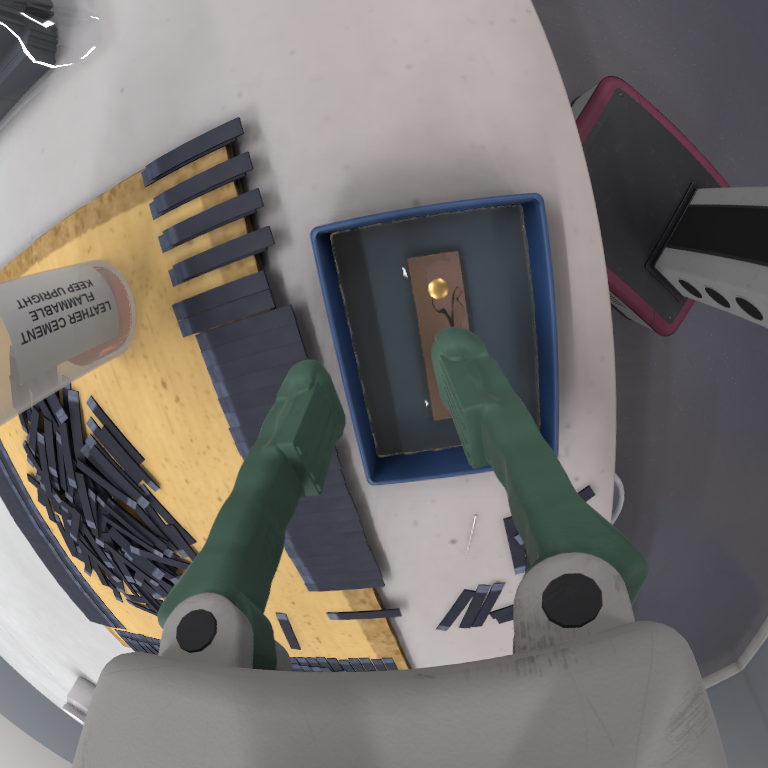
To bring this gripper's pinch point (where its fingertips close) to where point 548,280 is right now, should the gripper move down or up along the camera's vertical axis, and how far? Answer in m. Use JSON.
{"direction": "up", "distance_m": 0.044}

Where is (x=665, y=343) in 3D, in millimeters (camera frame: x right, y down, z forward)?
(782, -113, 910)

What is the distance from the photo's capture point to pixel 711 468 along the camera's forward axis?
1.043 meters

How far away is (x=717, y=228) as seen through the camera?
0.458m

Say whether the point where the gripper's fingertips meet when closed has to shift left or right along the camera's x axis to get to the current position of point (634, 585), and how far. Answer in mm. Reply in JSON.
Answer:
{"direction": "right", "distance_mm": 40}

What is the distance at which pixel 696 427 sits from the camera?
993mm

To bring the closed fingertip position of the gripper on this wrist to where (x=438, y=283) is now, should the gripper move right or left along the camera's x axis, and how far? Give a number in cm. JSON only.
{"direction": "right", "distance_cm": 2.5}

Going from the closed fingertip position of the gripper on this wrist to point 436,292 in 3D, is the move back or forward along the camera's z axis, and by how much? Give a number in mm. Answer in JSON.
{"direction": "forward", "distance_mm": 49}

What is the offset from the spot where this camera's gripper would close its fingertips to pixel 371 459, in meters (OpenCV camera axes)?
(-0.007, 0.040, 0.071)

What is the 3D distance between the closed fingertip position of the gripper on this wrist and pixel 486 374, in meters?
0.040

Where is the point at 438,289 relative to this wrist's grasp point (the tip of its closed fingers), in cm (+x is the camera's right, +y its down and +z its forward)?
(2.5, -4.4, 4.8)

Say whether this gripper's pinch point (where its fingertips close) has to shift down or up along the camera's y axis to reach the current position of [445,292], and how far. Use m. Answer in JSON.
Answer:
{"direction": "up", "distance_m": 0.043}

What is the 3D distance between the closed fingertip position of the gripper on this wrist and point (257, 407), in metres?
0.106

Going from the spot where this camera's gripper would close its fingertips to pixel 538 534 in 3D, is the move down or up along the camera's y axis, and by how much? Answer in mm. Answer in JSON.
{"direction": "down", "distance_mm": 27}

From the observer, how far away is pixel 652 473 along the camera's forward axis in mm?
1065

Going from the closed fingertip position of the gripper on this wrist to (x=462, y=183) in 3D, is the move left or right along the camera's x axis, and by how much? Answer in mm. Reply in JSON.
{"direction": "right", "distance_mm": 37}

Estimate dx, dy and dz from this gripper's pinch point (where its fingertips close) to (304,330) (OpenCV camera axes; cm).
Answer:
(-4.3, -2.8, 6.9)
